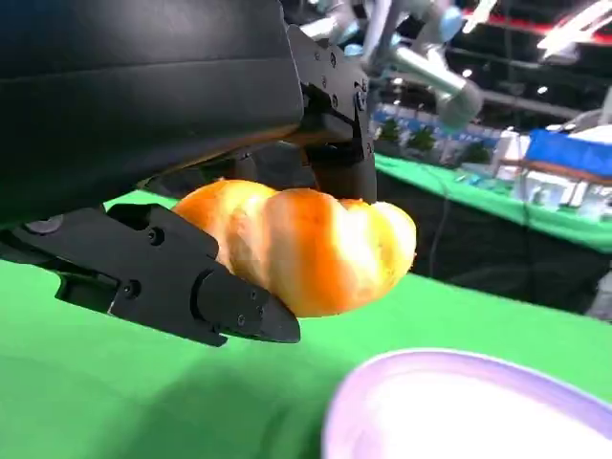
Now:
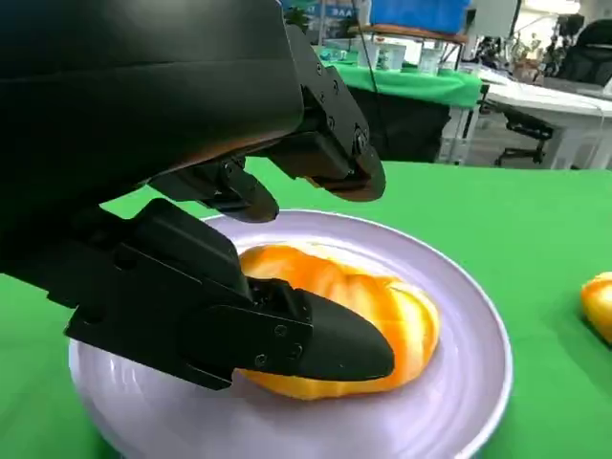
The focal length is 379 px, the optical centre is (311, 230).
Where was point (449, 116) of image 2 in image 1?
[610, 267]
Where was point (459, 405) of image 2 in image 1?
out of view
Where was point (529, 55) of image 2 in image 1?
out of view
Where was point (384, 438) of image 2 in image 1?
out of view
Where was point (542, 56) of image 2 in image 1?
out of view
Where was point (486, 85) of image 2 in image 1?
out of view
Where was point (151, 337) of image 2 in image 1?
on the gripper
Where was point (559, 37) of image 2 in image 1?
out of view
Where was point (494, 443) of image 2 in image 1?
out of view
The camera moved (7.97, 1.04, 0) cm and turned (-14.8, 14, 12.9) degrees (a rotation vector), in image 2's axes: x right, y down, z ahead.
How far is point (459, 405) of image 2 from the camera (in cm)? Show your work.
In image 1: out of view, so can't triangulate
Depth: about 15.6 cm
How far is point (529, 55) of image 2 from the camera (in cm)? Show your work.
In image 1: out of view, so can't triangulate
Depth: about 493.6 cm
